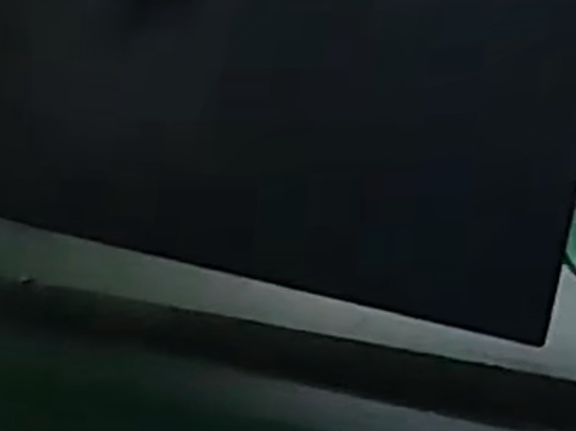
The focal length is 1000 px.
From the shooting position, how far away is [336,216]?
694 millimetres

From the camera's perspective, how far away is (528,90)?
24.23 inches

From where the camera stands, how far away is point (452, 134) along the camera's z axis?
651 mm

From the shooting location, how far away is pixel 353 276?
688 millimetres

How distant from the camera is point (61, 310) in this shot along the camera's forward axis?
943 millimetres

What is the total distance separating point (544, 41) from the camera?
608 millimetres
